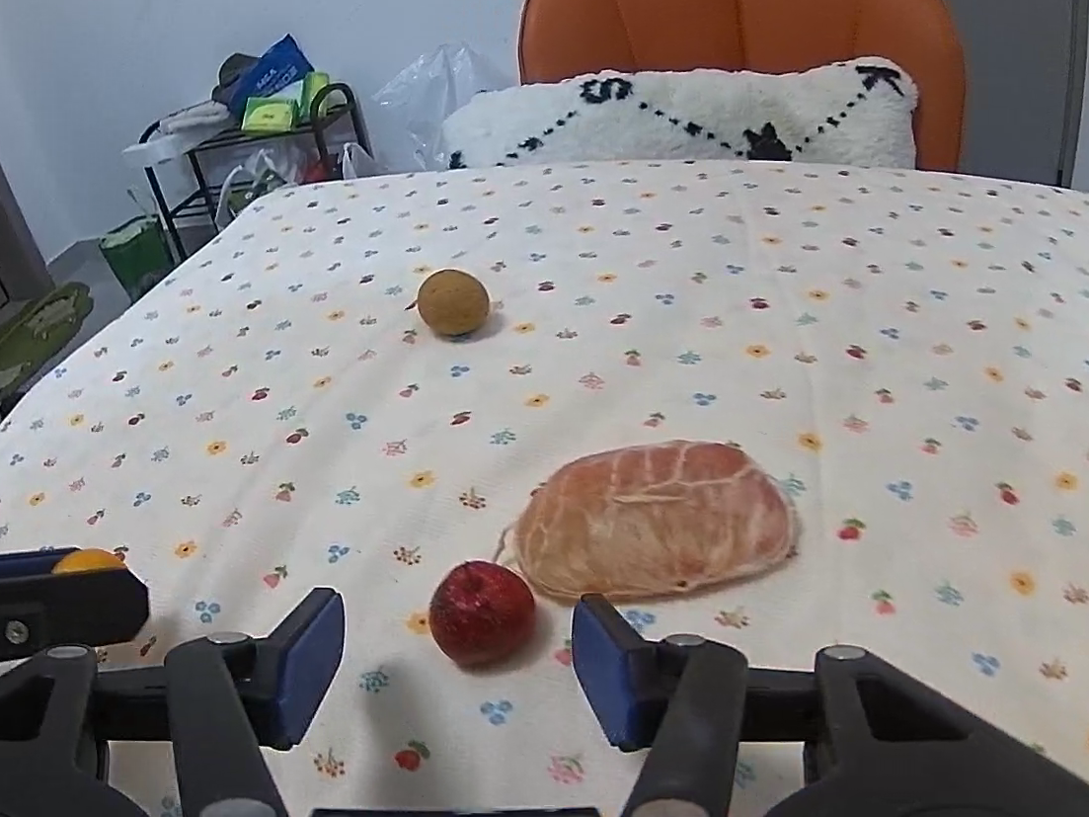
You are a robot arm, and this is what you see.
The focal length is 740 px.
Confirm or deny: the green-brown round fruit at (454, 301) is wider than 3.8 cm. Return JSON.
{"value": false}
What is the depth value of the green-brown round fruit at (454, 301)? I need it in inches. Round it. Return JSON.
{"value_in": 11}
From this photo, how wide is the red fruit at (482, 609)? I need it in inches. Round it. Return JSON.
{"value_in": 1}
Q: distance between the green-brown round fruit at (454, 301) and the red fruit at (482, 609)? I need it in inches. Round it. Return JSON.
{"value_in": 6}
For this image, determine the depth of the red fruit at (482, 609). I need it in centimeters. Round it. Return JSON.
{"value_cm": 16}
